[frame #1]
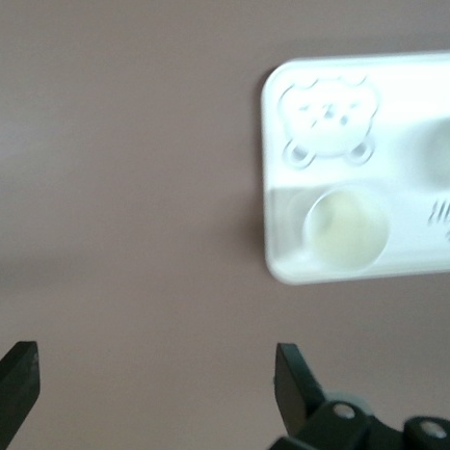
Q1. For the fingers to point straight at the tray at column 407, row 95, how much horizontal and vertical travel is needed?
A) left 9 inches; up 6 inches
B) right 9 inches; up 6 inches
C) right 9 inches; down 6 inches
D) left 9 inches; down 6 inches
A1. B

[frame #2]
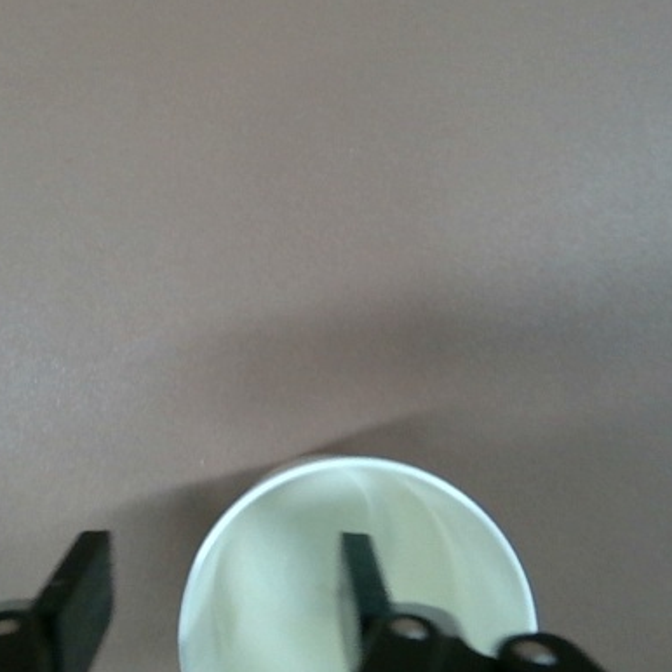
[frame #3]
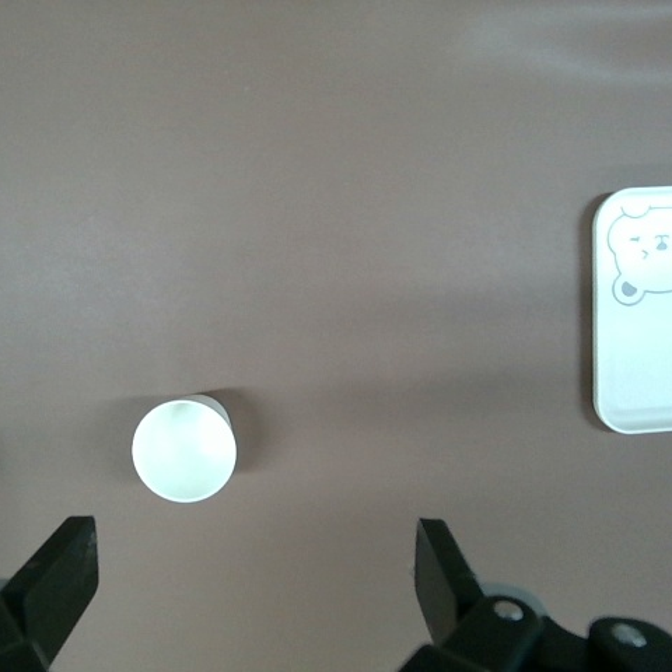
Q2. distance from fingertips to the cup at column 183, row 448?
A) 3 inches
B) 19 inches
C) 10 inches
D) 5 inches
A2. C

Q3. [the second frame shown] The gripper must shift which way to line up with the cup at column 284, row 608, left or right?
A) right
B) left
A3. A

